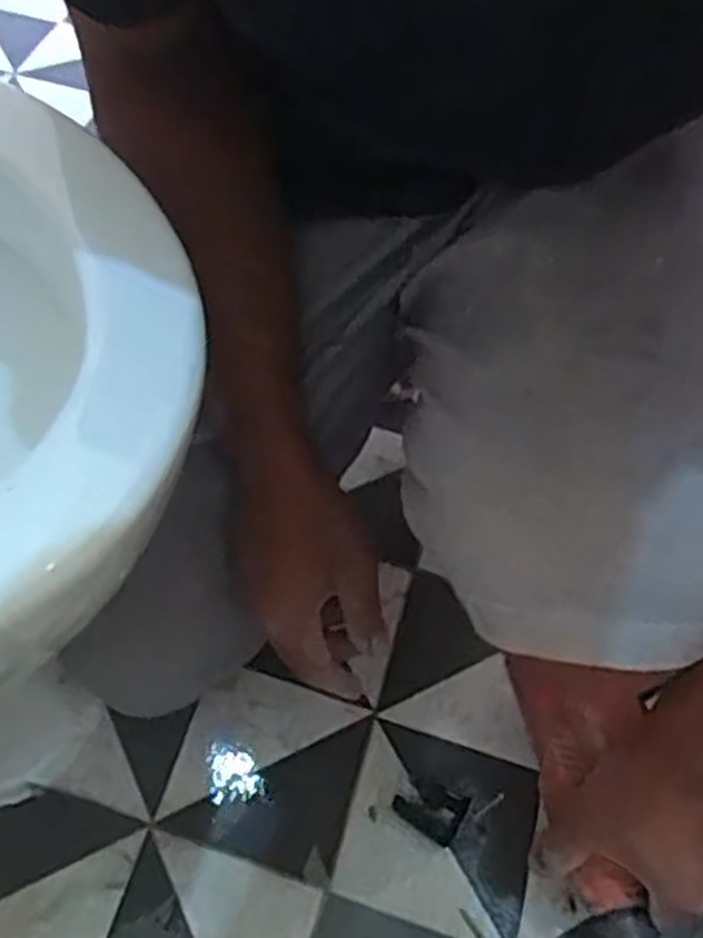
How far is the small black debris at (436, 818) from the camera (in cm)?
59.1
